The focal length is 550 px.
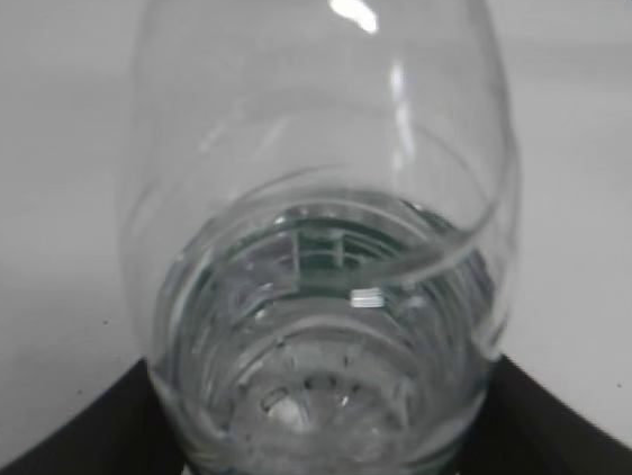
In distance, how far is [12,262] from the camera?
0.23 meters

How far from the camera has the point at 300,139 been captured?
11.37 inches

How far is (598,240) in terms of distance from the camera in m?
0.23

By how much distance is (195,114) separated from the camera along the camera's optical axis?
0.31 meters

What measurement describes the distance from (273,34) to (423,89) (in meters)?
0.12

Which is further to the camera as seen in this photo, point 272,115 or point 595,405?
point 272,115

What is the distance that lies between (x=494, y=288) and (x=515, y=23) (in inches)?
9.91

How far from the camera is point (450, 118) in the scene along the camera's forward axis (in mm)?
295

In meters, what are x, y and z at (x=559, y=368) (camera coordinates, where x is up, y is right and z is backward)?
(-0.043, 0.080, -0.186)

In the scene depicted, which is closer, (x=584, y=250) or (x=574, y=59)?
(x=584, y=250)

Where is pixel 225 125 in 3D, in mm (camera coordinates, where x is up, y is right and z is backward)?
(61, -49, -299)

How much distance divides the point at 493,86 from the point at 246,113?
5.64 inches

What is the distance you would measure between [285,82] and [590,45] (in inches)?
7.86

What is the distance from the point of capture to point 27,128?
300mm

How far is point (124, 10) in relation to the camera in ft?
1.36

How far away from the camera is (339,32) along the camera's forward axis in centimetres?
37.4

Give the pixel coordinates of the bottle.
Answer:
[319, 295]

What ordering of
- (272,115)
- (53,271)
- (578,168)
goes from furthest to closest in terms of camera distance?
(272,115) > (578,168) > (53,271)
